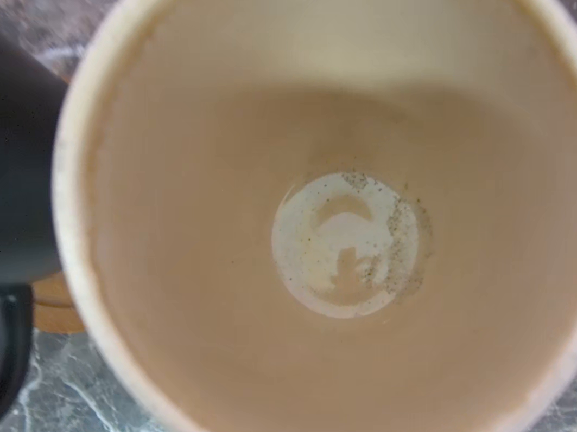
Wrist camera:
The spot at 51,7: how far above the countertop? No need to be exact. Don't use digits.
Zero centimetres
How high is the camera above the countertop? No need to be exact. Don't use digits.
Eighteen centimetres
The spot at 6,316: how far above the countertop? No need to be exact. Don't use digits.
Five centimetres
